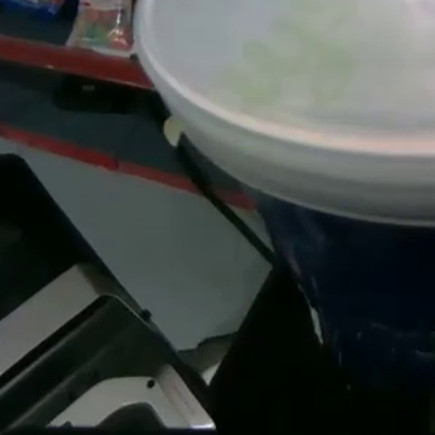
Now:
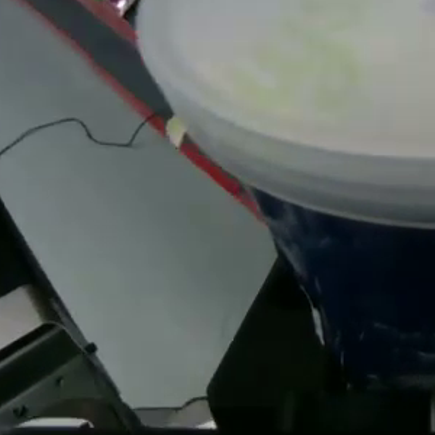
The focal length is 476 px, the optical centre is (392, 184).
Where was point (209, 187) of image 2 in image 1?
[96, 171]
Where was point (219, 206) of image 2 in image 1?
[112, 185]
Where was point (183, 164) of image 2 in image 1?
[61, 160]
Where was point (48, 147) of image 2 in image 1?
out of view
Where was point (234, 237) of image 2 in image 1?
[137, 207]
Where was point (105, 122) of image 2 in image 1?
out of view
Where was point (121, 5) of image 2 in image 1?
out of view
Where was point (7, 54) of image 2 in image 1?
out of view
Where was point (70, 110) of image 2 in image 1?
out of view
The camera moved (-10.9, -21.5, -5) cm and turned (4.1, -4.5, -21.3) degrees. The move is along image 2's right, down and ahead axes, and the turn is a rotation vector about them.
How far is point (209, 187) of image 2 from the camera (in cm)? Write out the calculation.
Match in image 1: (96, 171)
Lens distortion: small
Corrected for the turn = (96, 171) rotated by (-4.1, 4.5, 21.3) degrees = (164, 109)
Parallax in y = 109 - 187 = -78 px
Pixels from centre = 109 - 184 = -75 px
Depth = (focal length * move down - pixels from centre * move ahead) / parallax = (476 * (-21.5) - (-75) * (-5)) / (-78) = (-10234 - 375) / (-78) = -10609 / (-78) = 136.0 cm
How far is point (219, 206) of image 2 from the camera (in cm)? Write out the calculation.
Match in image 1: (112, 185)
Lens distortion: small
Corrected for the turn = (112, 185) rotated by (-4.1, 4.5, 21.3) degrees = (172, 127)
Parallax in y = 127 - 206 = -79 px
Pixels from centre = 127 - 184 = -57 px
Depth = (focal length * move down - pixels from centre * move ahead) / parallax = (476 * (-21.5) - (-57) * (-5)) / (-79) = (-10234 - 285) / (-79) = -10519 / (-79) = 133.2 cm
